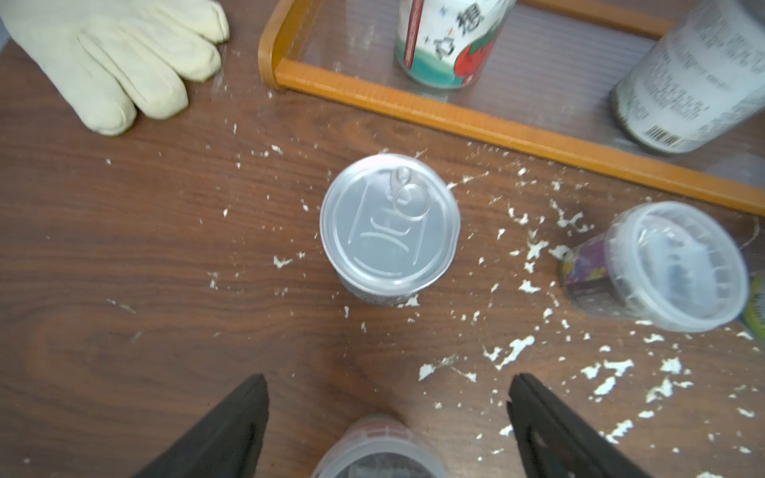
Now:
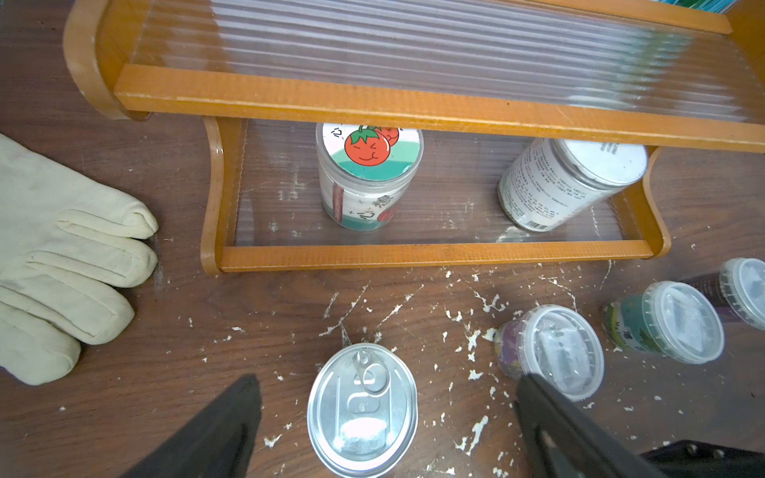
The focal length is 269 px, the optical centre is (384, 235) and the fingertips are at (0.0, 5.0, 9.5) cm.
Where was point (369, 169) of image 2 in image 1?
out of view
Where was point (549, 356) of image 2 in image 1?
[655, 266]
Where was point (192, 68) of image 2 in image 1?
out of view
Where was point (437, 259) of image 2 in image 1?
[515, 137]
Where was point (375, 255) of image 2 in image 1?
[440, 111]
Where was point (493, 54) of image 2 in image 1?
out of view
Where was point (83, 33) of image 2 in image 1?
out of view
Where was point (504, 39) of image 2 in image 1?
out of view
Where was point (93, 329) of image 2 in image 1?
[148, 96]
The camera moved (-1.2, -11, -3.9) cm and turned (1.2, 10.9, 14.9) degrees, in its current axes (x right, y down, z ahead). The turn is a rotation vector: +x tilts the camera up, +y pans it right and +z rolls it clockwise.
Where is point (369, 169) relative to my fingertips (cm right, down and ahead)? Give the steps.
Match in image 1: out of view, so can't triangulate
Depth: about 19.6 cm
Right of the camera: about -1.1 cm
Down from the camera: about -4.6 cm
From the fingertips = (right, down, depth) - fingertips = (-1.1, -4.6, 19.6) - (0.0, 5.0, 9.5) = (-1.1, -9.6, 10.1) cm
Would the fingertips close on that exact spot? no
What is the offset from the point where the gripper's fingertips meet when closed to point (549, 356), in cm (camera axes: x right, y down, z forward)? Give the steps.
Match in image 1: (655, 266)
Lens distortion: small
Without the rotation = (655, 266) rotated by (-1.2, -10.9, -14.9) degrees = (568, 212)
Parallax in y = 212 - 356 = -144 px
Pixels from centre = 212 - 235 = -23 px
Depth = (focal length * move down - pixels from centre * move ahead) / parallax = (269 * (-11) - (-23) * (-3.9)) / (-144) = (-2959 - 89.7) / (-144) = -3048.7 / (-144) = 21.2 cm
Right of the camera: about 13.0 cm
Down from the camera: about 8.9 cm
From the fingertips = (right, down, depth) - fingertips = (13.0, 8.9, 21.2) - (0.0, 5.0, 9.5) = (13.0, 3.9, 11.7) cm
Would the fingertips close on that exact spot? no
